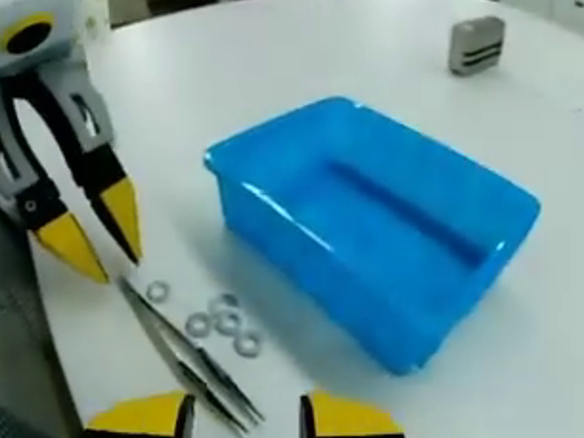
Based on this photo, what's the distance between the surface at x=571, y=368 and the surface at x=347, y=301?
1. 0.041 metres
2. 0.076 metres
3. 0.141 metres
3. 0.141 metres
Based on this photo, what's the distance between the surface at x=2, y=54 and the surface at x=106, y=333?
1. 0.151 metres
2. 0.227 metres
1. 0.151 metres
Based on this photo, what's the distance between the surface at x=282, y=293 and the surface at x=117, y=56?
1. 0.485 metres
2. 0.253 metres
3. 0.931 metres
1. 0.485 metres
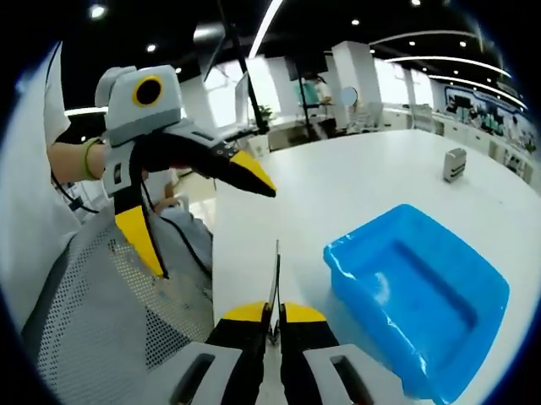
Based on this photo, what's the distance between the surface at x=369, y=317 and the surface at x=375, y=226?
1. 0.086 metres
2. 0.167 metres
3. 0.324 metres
1. 0.086 metres
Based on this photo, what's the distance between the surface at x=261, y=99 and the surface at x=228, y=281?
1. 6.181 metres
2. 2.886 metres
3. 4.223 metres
3. 4.223 metres
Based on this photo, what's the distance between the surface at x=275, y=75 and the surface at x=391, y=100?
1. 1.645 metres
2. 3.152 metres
2. 3.152 metres
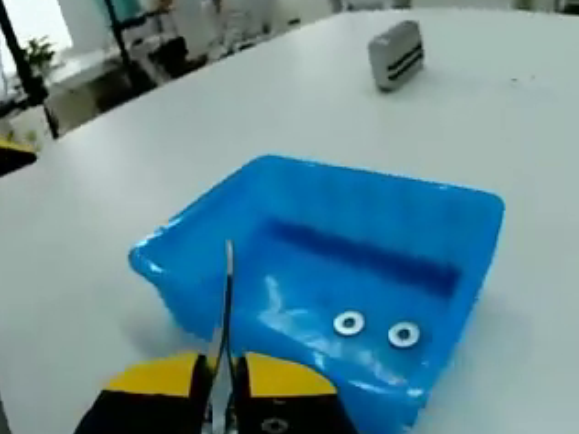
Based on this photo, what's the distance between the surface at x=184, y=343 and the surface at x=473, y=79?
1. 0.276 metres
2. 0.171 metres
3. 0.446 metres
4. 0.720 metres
3. 0.446 metres
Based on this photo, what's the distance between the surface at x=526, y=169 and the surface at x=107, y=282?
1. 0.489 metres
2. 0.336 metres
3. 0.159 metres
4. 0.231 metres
2. 0.336 metres
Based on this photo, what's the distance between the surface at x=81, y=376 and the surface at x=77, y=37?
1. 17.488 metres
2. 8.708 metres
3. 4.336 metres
3. 4.336 metres
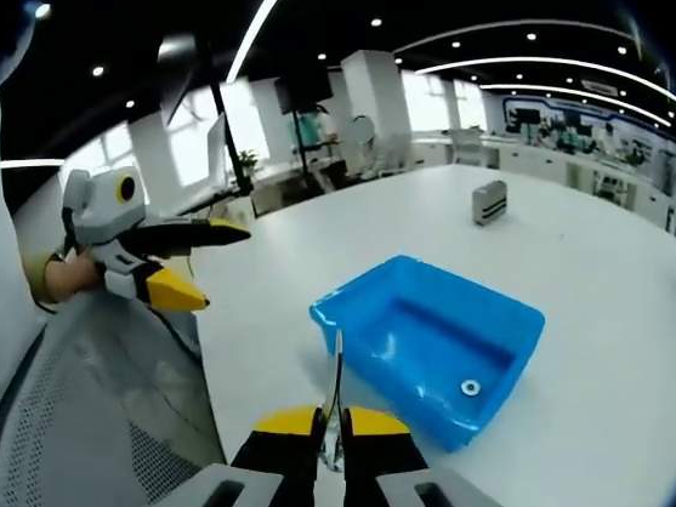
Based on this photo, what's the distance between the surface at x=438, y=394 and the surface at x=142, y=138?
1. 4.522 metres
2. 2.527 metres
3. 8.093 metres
1. 4.522 metres
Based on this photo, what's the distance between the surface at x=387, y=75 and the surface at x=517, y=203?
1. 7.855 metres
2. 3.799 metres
2. 3.799 metres
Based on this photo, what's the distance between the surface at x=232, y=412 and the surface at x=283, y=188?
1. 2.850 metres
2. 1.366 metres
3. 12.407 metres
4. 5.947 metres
1. 2.850 metres
